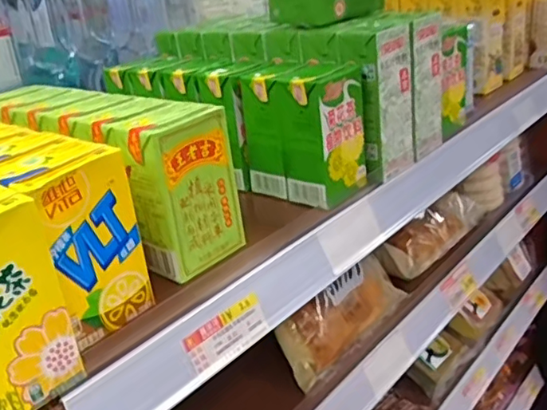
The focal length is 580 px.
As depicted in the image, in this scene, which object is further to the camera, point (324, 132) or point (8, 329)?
point (324, 132)

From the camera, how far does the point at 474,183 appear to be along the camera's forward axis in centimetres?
79.6

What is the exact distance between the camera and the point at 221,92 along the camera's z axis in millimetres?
507

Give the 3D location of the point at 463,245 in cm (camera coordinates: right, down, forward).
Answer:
(24.8, 5.3, 75.4)

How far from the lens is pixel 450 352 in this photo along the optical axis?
78.0 cm

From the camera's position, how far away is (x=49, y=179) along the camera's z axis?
0.983 feet

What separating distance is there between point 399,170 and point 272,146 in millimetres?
124

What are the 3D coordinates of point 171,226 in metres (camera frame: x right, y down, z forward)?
(-0.067, 0.014, 0.380)

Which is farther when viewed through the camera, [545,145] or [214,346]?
[545,145]

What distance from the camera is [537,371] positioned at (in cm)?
107.7

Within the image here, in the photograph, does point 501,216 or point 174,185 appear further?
point 501,216

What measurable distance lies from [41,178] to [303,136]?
22.4cm

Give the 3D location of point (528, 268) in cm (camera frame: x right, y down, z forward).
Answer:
(42.9, 10.7, 97.4)

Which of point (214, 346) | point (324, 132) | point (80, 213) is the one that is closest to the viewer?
point (80, 213)

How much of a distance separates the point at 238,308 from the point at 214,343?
29 millimetres

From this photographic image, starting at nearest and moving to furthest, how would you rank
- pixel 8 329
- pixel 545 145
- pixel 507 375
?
pixel 8 329 < pixel 545 145 < pixel 507 375

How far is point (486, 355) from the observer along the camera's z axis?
2.813 feet

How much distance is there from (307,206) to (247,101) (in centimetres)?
10.3

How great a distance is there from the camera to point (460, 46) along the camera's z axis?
2.031ft

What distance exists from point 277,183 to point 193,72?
129mm

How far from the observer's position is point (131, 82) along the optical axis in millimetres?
573

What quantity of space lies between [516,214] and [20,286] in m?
0.72

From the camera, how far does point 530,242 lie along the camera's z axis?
969 mm
